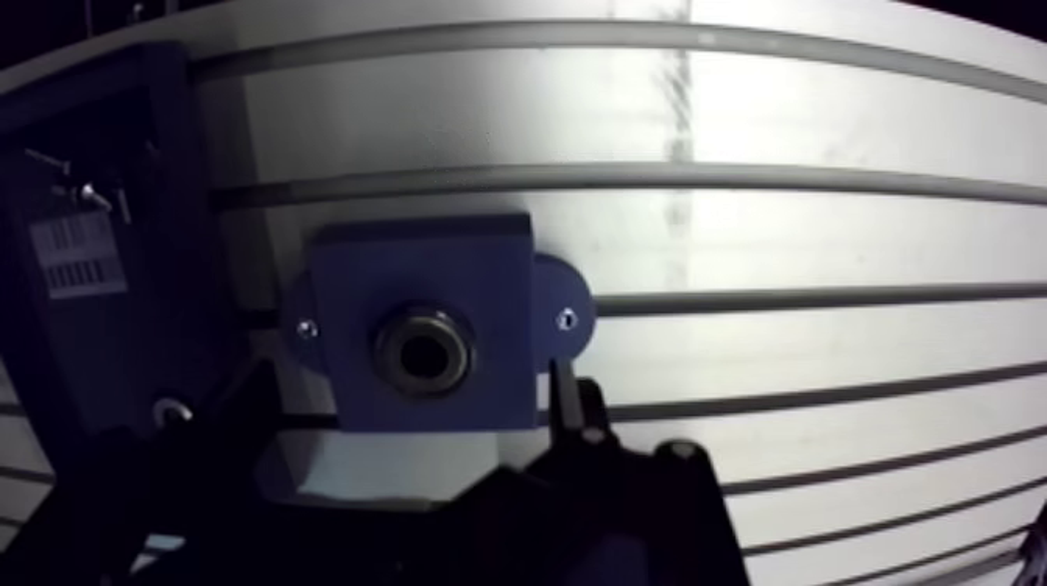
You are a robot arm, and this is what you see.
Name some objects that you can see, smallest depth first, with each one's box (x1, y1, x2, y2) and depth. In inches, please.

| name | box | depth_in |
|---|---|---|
| blue square block | [310, 215, 538, 432] | 7.5 |
| dark blue box | [0, 44, 249, 478] | 8.3 |

